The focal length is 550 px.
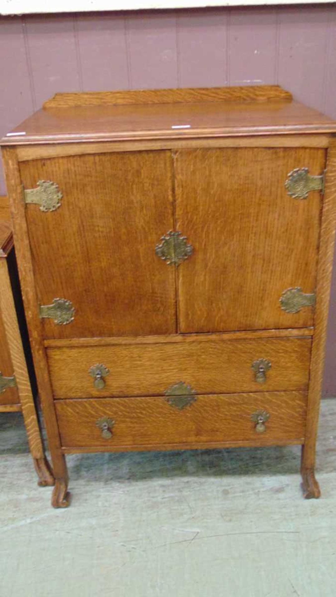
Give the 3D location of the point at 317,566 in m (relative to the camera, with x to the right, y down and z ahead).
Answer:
(0.44, 0.80, 1.63)

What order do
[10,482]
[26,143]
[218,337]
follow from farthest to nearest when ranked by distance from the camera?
1. [10,482]
2. [218,337]
3. [26,143]

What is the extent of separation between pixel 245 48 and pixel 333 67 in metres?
0.32

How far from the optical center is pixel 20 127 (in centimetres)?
153

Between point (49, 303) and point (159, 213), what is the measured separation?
0.42 metres

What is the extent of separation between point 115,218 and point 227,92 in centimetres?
74

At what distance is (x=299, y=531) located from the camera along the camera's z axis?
1.74 m

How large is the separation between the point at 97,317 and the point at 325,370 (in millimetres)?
1178

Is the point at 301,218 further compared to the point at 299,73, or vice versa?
the point at 299,73

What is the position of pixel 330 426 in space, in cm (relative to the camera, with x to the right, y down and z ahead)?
(65, 51, 220)

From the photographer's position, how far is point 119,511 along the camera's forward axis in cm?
185

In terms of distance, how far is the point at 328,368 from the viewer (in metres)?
2.35

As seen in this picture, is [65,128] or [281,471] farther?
[281,471]

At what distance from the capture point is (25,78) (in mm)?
1925

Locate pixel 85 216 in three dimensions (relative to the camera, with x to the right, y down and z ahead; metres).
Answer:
(-0.22, -0.22, 1.48)

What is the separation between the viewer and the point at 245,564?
64.9 inches

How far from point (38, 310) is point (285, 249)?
0.73 meters

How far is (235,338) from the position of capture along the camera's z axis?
1.65 metres

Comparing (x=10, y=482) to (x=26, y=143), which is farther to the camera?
(x=10, y=482)

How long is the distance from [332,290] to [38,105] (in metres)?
1.34

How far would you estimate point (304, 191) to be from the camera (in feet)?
4.76

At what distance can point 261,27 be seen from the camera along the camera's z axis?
1.87 metres

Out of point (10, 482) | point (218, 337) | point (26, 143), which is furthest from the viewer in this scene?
point (10, 482)
